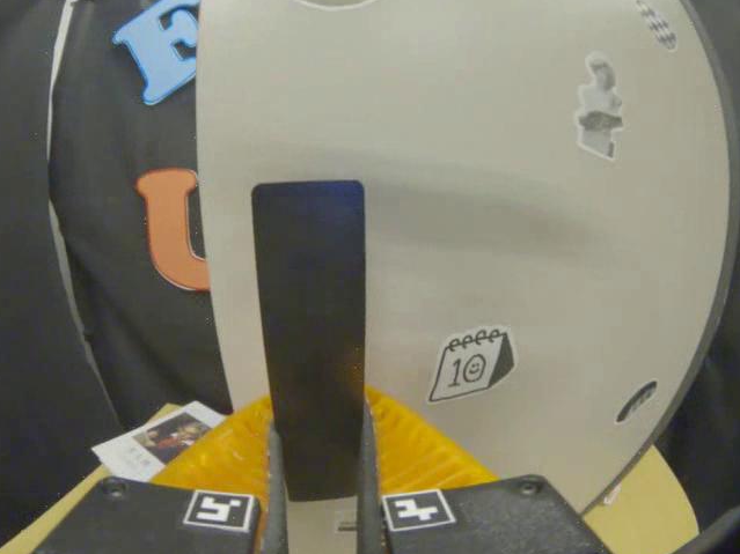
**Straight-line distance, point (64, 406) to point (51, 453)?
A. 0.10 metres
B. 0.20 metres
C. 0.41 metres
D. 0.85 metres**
B

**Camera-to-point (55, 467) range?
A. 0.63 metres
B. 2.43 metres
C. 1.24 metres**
A

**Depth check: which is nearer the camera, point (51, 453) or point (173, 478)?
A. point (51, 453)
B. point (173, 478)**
B

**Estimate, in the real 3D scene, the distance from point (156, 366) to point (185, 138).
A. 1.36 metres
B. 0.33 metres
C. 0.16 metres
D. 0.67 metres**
D

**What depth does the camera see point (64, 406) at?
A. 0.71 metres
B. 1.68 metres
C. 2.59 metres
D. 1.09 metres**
A

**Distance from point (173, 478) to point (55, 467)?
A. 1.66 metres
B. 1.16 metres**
B

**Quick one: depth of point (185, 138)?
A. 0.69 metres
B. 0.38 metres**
A

